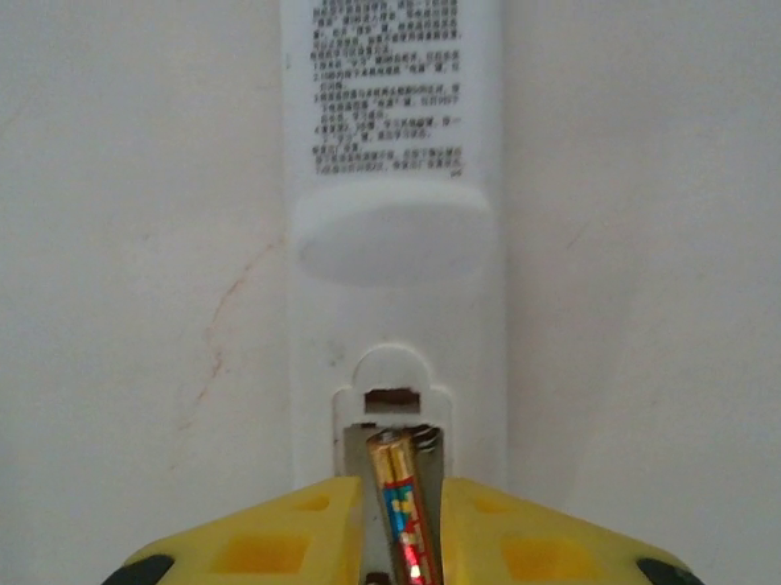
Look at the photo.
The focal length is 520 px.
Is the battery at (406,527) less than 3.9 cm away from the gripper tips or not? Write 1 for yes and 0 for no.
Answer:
1
